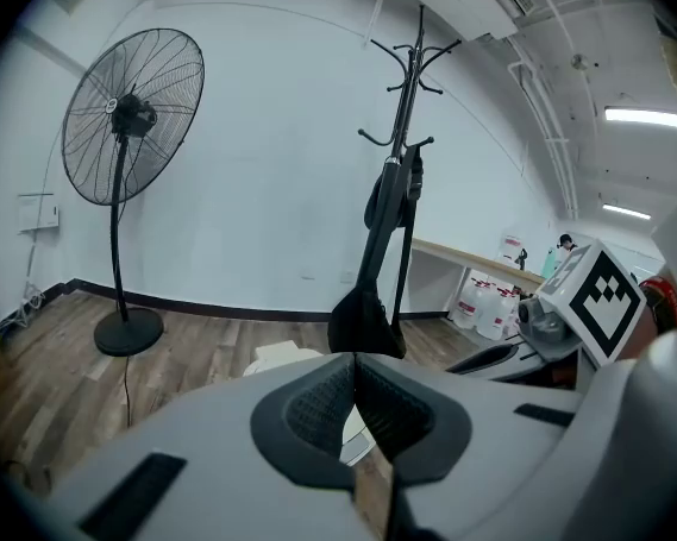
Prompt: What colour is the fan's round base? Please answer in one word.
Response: Black

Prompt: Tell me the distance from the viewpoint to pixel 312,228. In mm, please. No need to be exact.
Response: The distance between the camera and pixel 312,228 comes out to 1103 millimeters.

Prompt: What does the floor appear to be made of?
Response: It looks like wood or wood-effect planks.

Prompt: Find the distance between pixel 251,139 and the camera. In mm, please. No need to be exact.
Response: In this image, the depth of pixel 251,139 is roughly 828 millimeters.

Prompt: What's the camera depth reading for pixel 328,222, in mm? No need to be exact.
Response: Looking through the camera, pixel 328,222 is about 1124 millimeters away.

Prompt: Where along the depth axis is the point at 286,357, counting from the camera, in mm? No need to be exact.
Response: Relative to the camera, the point at 286,357 sits at a depth of 420 millimeters.

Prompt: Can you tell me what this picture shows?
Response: A wide-angle view from a gripper shows a room with a standing fan, a coat rack with a bag hanging on it, and a counter with large jugs beneath it.

